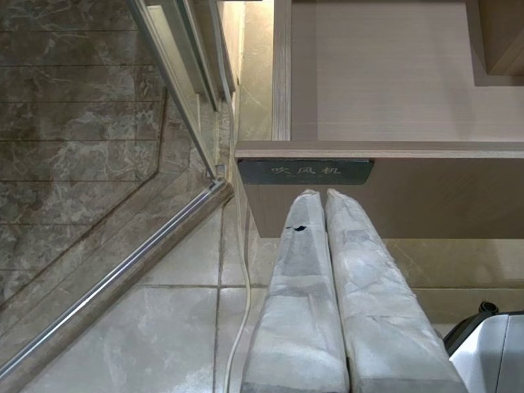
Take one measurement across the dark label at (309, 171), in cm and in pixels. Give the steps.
True size ≈ 9.2 cm
Endpoints: (239, 171), (370, 171)
Size in the image = 370 − 239 = 131 px
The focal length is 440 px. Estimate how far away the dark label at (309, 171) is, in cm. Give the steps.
Distance = focal length × true size ÷ size in the image = 440 × 9.2 ÷ 131 = 30.9 cm
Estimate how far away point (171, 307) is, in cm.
67.7
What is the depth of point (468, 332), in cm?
44.6
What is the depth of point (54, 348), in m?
0.65
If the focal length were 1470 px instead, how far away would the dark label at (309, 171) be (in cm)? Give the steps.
Distance = focal length × true size ÷ size in the image = 1470 × 9.2 ÷ 131 = 103.2 cm
